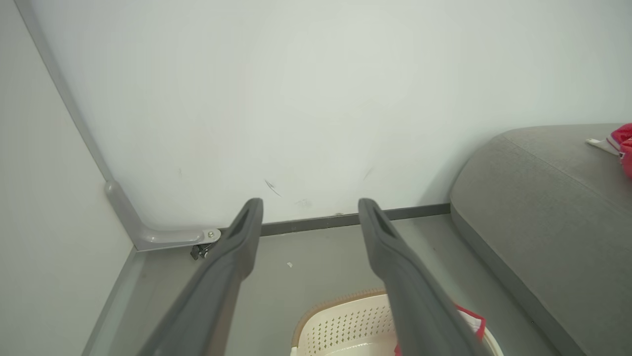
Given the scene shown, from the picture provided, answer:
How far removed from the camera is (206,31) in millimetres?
408

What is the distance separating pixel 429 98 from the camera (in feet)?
1.802

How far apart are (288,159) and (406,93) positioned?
309 mm

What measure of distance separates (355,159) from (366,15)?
0.315 meters

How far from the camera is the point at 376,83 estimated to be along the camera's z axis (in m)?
0.509

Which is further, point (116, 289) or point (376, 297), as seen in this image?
point (116, 289)

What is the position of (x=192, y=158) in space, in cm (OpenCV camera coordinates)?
(-27.9, -3.2, 53.9)

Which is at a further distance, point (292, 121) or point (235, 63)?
point (292, 121)

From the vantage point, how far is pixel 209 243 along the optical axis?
0.615m

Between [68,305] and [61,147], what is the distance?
26.3 cm

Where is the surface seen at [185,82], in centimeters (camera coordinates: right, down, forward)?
(-24.8, -17.0, 44.9)

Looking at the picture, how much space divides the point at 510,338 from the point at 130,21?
37.68 inches

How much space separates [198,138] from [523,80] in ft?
2.508

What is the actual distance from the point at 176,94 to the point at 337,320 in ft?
1.675

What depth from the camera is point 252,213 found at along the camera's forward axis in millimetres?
91

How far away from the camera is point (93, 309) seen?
1.378ft

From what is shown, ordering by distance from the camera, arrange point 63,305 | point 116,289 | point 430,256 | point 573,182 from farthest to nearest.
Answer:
1. point 430,256
2. point 116,289
3. point 573,182
4. point 63,305

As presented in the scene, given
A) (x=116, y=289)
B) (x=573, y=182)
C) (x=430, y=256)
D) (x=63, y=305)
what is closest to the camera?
(x=63, y=305)

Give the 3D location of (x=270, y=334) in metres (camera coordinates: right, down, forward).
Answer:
(-0.096, 0.337, 0.495)

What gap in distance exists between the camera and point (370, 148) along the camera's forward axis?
0.605 meters

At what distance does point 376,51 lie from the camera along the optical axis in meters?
0.471

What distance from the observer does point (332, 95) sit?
0.510 m

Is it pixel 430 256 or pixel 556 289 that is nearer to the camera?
pixel 556 289
